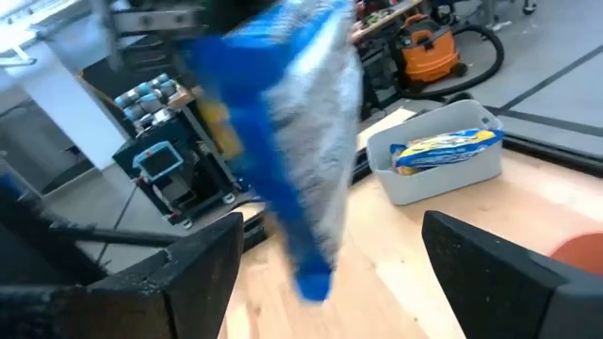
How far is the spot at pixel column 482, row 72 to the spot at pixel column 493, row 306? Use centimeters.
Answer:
297.9
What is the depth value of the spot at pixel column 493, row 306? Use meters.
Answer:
0.072
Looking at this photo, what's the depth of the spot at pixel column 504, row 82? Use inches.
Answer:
90.4
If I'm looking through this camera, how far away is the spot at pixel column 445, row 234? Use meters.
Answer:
0.091
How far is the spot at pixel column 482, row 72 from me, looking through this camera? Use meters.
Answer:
2.524
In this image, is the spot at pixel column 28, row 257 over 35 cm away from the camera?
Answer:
yes
